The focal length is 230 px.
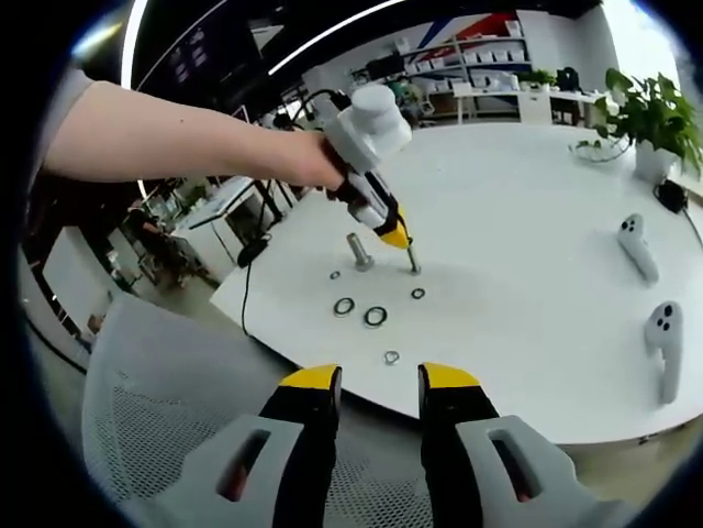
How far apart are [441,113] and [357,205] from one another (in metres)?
5.108

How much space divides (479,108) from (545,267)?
5072 millimetres

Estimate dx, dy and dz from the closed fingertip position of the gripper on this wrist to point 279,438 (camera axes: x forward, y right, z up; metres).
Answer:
(-0.076, -0.038, 0.003)

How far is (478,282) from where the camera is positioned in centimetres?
29.9

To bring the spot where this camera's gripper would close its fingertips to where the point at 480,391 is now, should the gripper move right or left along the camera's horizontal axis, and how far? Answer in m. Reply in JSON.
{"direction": "right", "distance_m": 0.035}

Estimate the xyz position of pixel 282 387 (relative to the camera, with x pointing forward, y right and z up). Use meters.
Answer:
(0.085, -0.037, -0.053)

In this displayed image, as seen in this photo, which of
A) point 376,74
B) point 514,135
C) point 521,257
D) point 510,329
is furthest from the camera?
point 376,74

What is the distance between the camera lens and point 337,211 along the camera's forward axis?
61.9 centimetres

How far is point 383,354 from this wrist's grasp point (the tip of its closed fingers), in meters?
0.159

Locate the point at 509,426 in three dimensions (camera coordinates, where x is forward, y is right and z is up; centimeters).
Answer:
(5.0, 4.4, -5.1)

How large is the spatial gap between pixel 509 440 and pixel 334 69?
19.283ft

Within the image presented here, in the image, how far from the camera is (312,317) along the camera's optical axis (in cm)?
36.6

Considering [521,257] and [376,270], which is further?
[376,270]

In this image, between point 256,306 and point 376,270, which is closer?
point 376,270

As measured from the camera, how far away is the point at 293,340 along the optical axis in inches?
13.49

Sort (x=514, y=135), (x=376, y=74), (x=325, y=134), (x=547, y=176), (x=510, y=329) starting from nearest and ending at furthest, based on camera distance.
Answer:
(x=325, y=134) < (x=510, y=329) < (x=547, y=176) < (x=514, y=135) < (x=376, y=74)

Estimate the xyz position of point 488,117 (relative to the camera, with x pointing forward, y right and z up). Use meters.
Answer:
(3.540, 2.407, 2.951)

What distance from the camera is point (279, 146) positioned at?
18.6 cm

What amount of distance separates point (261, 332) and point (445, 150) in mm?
777

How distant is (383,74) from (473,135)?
3392 millimetres

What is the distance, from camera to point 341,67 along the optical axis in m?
3.780

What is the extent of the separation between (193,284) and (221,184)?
2844 millimetres

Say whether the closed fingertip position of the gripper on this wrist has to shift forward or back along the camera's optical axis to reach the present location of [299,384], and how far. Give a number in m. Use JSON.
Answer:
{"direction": "back", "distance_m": 0.038}

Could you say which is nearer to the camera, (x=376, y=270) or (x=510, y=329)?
(x=510, y=329)

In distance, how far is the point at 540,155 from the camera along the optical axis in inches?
19.52

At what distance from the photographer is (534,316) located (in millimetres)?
228

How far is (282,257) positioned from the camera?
54.8 cm
